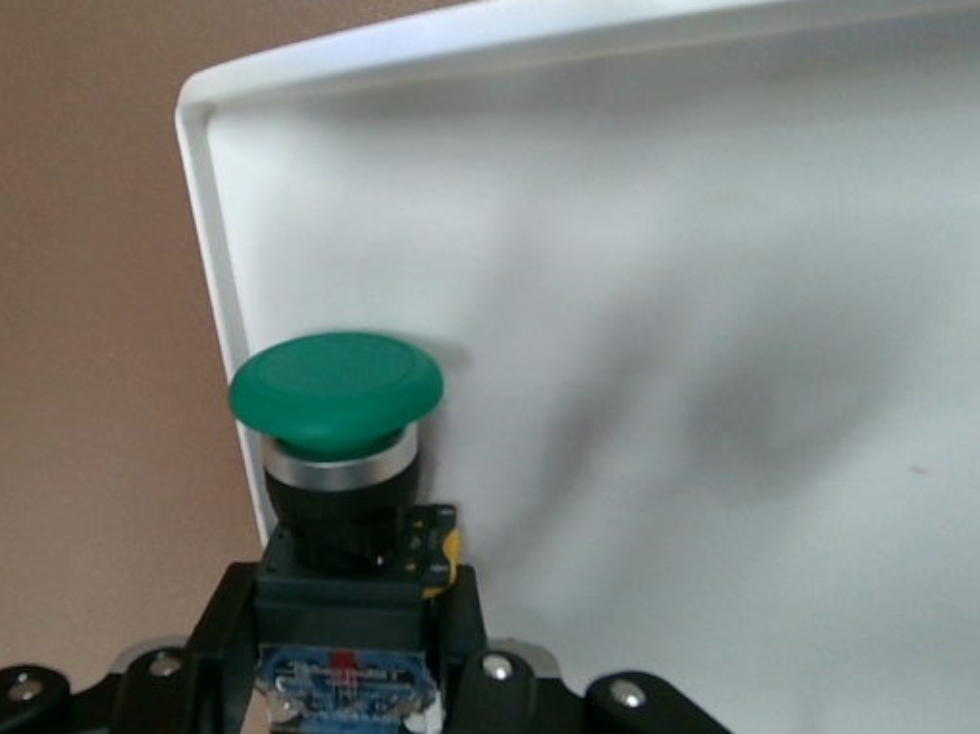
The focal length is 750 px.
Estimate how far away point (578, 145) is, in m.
0.130
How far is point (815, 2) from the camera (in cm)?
11.4
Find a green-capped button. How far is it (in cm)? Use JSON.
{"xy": [332, 393], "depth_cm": 12.7}
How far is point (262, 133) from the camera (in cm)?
13.9
